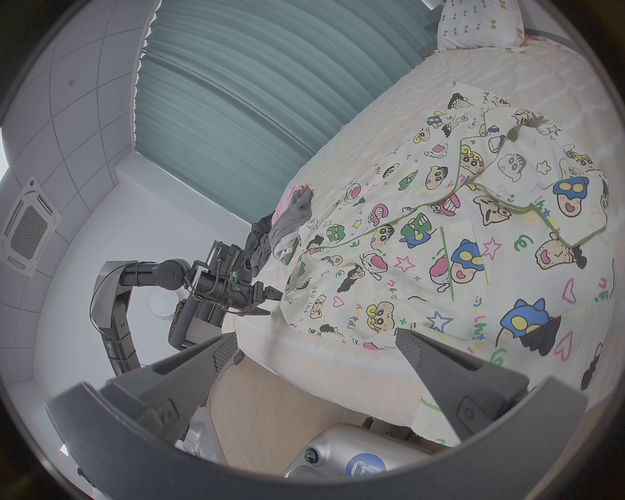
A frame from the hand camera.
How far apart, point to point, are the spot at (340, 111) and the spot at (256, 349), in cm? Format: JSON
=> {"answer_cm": 172.2}
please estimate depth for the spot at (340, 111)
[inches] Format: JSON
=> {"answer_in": 47.3}
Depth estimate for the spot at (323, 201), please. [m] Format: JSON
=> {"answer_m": 0.570}
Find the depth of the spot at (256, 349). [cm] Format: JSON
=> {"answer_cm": 42.8}
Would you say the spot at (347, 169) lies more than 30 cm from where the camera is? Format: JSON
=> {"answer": true}
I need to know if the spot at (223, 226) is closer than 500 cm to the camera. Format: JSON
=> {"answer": true}
